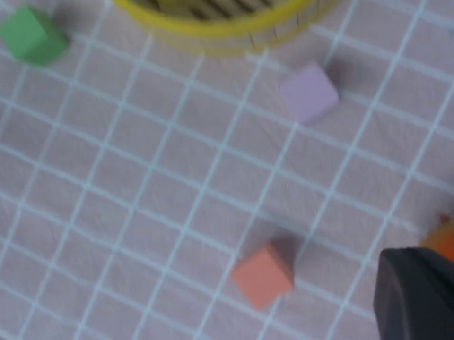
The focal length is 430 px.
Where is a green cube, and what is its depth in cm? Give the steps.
Location: (35, 40)
Edge pixels: (12, 53), (52, 22)
Size in pixels = √((52 − 12)² + (53 − 22)²) = 51 px
Real size ≈ 4.3 cm
Depth = focal length × real size ÷ size in pixels = 430 × 4.3 ÷ 51 = 36.3 cm
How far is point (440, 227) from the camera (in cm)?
31.0
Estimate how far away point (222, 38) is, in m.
0.331
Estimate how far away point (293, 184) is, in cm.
35.7
